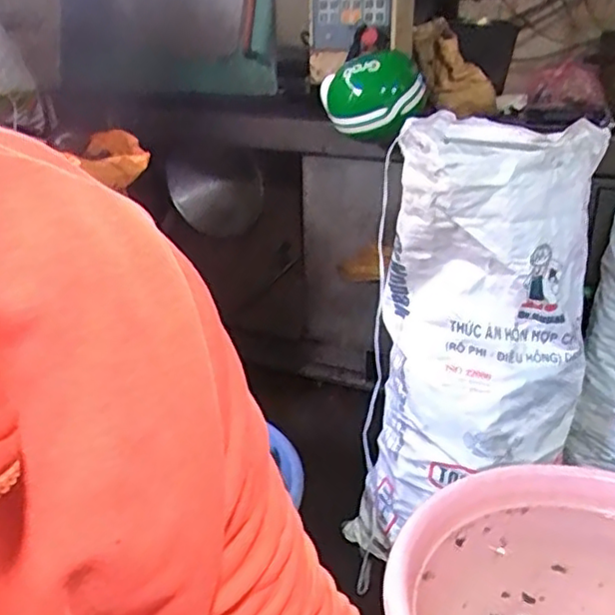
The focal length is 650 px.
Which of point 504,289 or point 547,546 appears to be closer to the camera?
point 547,546

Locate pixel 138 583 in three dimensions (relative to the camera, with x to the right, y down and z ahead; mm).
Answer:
(-52, 85, 202)

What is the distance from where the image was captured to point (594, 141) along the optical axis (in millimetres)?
1298

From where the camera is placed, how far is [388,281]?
1.316m

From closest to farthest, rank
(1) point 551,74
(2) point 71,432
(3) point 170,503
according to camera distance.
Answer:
1. (2) point 71,432
2. (3) point 170,503
3. (1) point 551,74

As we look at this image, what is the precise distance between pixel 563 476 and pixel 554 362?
0.413 metres

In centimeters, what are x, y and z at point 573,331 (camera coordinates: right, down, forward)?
(50.0, 4.6, 122.8)

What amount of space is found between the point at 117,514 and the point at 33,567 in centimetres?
2.5

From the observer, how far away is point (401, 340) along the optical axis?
4.327 feet

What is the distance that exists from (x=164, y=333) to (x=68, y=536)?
6.6 cm

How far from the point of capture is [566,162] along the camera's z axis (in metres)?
1.188

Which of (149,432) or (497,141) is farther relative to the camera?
(497,141)

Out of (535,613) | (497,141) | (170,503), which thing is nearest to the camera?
(170,503)

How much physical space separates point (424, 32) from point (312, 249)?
0.764m

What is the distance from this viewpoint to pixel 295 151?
2.138 meters

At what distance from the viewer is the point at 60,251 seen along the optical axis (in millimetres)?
193

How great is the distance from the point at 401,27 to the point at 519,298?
1.009 m

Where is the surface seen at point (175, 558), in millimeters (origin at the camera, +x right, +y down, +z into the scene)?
(-42, 80, 208)

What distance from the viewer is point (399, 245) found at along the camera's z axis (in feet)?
4.073

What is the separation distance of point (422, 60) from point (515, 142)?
815 millimetres

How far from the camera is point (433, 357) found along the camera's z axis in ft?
4.147

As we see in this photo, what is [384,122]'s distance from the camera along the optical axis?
1.770 metres

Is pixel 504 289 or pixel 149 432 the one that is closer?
pixel 149 432
